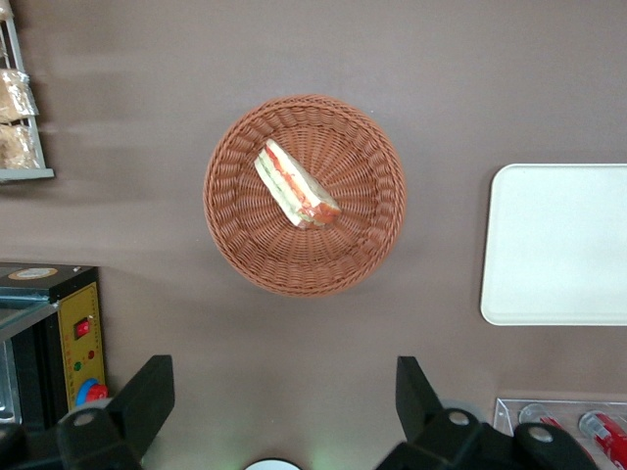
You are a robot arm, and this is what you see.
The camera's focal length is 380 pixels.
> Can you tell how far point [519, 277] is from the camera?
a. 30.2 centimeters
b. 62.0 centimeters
b. 62.0 centimeters
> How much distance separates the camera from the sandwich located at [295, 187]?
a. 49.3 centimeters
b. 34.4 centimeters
a. 49.3 centimeters
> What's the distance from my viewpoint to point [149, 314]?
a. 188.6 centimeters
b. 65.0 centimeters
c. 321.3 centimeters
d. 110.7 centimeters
b. 65.0 centimeters
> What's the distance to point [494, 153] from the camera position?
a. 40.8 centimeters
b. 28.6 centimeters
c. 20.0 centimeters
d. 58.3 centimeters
d. 58.3 centimeters
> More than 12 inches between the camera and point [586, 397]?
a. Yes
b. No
a. Yes
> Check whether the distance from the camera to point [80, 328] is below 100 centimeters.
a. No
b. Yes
b. Yes
